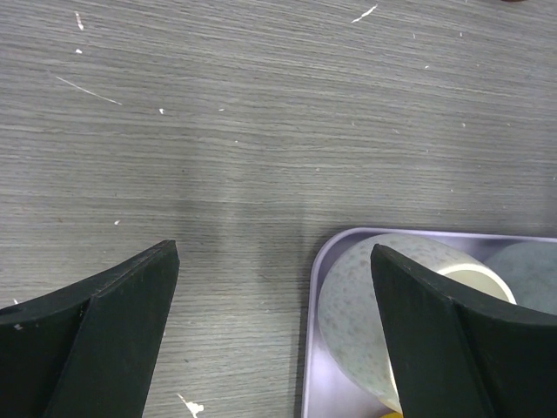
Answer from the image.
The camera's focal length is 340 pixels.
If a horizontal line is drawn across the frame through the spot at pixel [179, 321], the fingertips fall above it.
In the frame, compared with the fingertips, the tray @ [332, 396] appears lower.
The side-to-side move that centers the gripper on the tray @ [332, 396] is 39 mm right.
